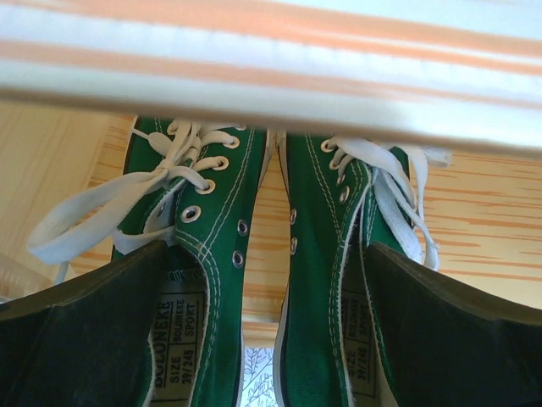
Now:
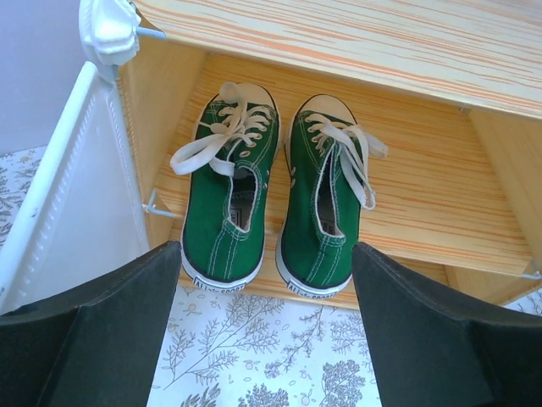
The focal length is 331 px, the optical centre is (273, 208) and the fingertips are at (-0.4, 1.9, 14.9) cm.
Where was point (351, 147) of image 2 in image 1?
[397, 170]
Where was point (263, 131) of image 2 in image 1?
[233, 147]
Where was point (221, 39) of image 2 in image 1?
out of view
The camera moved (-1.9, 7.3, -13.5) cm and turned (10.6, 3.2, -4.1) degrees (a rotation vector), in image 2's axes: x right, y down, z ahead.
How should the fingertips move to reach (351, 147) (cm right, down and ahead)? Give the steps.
Match in image 1: (397, 170)
Lens distortion: small
Corrected for the turn = (397, 170) rotated by (-10.6, -3.2, 4.1) degrees = (376, 240)
Disparity in y = 240 - 147 = 93 px
Pixels from centre = 240 - 208 = 32 px
Depth = (focal length × move down - pixels from centre × move ahead) / disparity = (331 × 7.3 - 32 × (-13.5)) / 93 = (2416.3 - (-432)) / 93 = 2848.3 / 93 = 30.6 cm
Right of the camera = (x - centre x) × depth / focal length = (351 - 273) × 30.6 / 331 = 7.2 cm
Down from the camera = (y - centre y) × depth / focal length = (147 - 208) × 30.6 / 331 = -5.6 cm
From the fingertips = (right, down, depth) - fingertips = (7.2, -5.6, 30.6) - (-0.4, 1.9, 14.9) = (7.6, -7.5, 15.7) cm
Between the fingers? no
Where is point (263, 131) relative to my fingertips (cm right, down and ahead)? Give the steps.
Match in image 1: (233, 147)
Lens distortion: small
Corrected for the turn = (233, 147) rotated by (-10.6, -3.2, 4.1) degrees = (217, 205)
Disparity in y = 205 - 131 = 74 px
Pixels from centre = 205 - 208 = -3 px
Depth = (focal length × move down - pixels from centre × move ahead) / disparity = (331 × 7.3 - (-3) × (-13.5)) / 74 = (2416.3 - 40.5) / 74 = 2375.8 / 74 = 32.1 cm
Right of the camera = (x - centre x) × depth / focal length = (263 - 273) × 32.1 / 331 = -1.0 cm
Down from the camera = (y - centre y) × depth / focal length = (131 - 208) × 32.1 / 331 = -7.5 cm
From the fingertips = (right, down, depth) - fingertips = (-1.0, -7.5, 32.1) - (-0.4, 1.9, 14.9) = (-0.6, -9.4, 17.2) cm
Between the fingers? no
